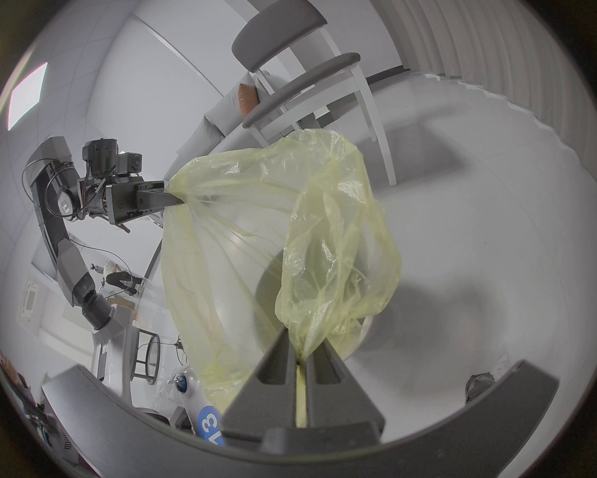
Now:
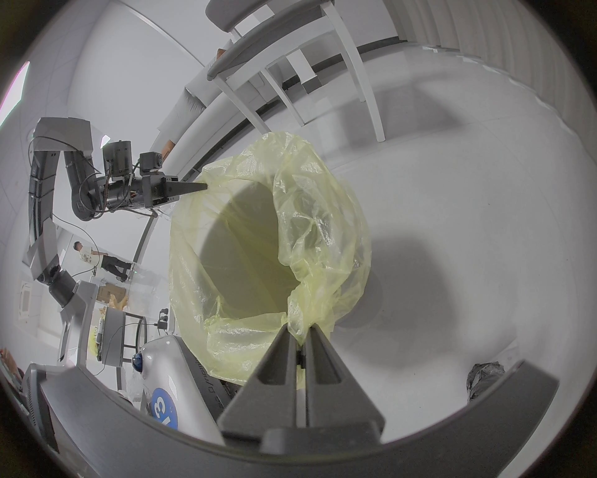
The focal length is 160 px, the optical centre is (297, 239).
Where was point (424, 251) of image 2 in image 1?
[429, 286]
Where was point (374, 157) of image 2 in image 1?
[387, 201]
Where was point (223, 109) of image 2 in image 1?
[242, 140]
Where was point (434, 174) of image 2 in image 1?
[438, 218]
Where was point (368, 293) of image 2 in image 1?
[383, 321]
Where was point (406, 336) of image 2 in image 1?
[414, 356]
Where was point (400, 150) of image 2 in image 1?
[409, 194]
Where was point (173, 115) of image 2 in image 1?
[192, 141]
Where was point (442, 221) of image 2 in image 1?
[444, 260]
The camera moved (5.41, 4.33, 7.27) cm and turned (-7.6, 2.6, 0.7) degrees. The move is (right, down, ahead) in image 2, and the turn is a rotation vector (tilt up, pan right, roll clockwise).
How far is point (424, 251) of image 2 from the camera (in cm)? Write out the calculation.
In image 1: (429, 286)
Lens distortion: too large to triangulate
Estimated depth ≈ 26.7 cm
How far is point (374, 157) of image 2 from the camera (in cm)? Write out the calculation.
In image 1: (387, 201)
Lens distortion: too large to triangulate
Estimated depth ≈ 41.5 cm
